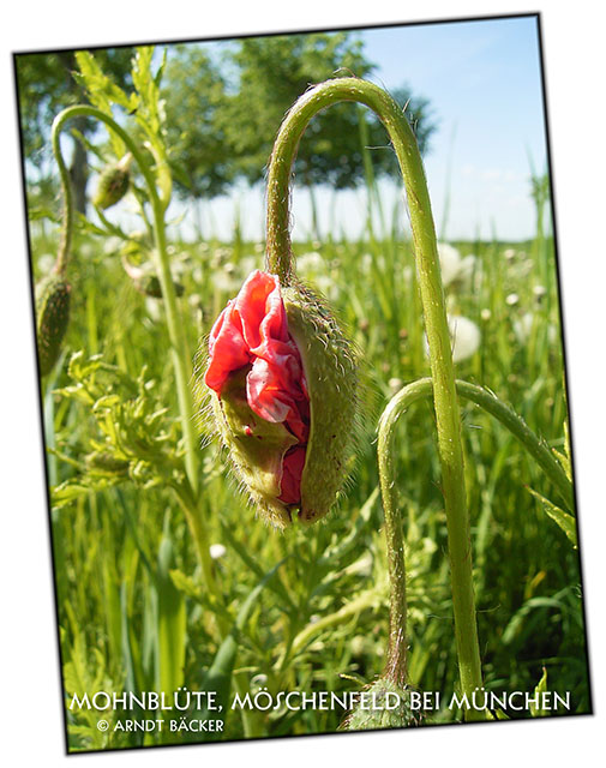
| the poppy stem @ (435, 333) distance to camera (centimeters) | 12.5 |
